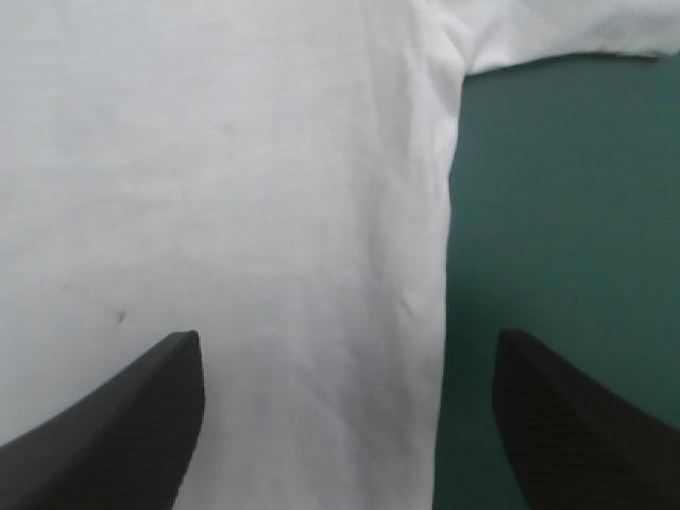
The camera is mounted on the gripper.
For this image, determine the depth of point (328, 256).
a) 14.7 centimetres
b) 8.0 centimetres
a
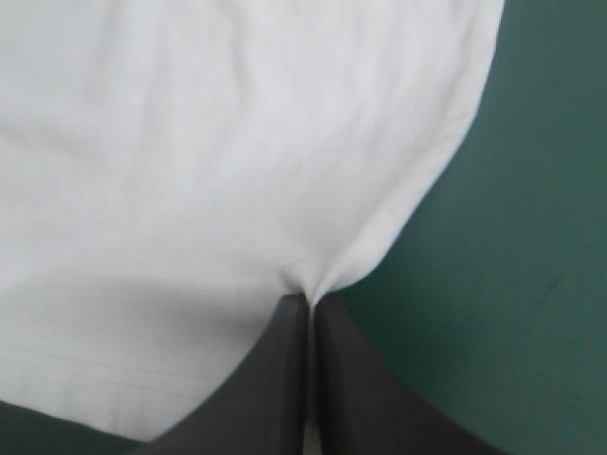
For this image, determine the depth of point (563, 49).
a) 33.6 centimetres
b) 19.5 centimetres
b
